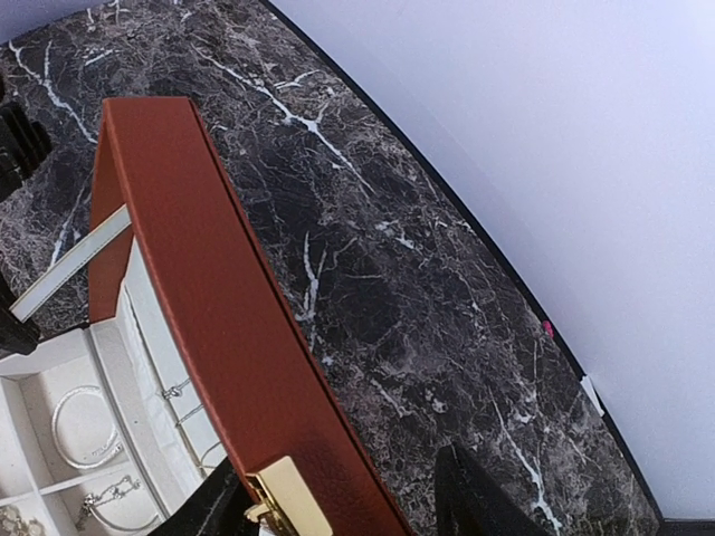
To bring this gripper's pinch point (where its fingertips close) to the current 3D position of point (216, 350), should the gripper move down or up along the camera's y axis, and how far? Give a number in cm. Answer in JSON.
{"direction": "up", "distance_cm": 3.5}

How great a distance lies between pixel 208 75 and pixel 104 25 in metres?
0.187

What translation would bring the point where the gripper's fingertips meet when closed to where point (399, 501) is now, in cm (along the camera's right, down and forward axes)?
(4.3, 14.1, 18.1)

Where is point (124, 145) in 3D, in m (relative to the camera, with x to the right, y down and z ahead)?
(-0.056, -0.031, 0.082)

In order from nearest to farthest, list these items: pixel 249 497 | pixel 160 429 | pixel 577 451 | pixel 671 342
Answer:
pixel 249 497, pixel 160 429, pixel 671 342, pixel 577 451

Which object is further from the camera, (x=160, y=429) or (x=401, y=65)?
(x=401, y=65)

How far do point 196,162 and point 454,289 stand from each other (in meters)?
0.318

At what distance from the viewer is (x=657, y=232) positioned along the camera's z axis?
275 millimetres

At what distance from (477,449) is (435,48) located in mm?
407

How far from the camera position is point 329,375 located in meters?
0.298

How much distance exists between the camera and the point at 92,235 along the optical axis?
0.128 metres

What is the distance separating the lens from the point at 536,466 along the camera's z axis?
327 millimetres

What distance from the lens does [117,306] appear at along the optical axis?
0.626 ft

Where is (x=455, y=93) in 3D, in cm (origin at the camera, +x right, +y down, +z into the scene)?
(11.7, -18.9, 37.2)

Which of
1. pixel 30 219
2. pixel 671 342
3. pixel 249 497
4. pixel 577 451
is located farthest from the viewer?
pixel 577 451

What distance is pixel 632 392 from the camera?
36.7 cm

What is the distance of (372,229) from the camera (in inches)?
14.36

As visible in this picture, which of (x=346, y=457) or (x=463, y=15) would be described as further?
(x=463, y=15)

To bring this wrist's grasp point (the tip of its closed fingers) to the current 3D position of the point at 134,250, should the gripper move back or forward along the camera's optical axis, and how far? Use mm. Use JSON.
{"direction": "forward", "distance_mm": 53}

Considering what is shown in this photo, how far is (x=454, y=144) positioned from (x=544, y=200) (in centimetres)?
12.0

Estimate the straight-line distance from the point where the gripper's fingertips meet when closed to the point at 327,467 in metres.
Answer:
0.021

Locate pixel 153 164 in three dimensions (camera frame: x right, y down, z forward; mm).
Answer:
(-48, -26, 84)

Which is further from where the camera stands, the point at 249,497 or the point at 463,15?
the point at 463,15

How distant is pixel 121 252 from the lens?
0.487 feet

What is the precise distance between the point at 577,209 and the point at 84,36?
60.7cm

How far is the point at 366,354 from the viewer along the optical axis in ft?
1.035

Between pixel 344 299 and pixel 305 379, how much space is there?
0.247 meters
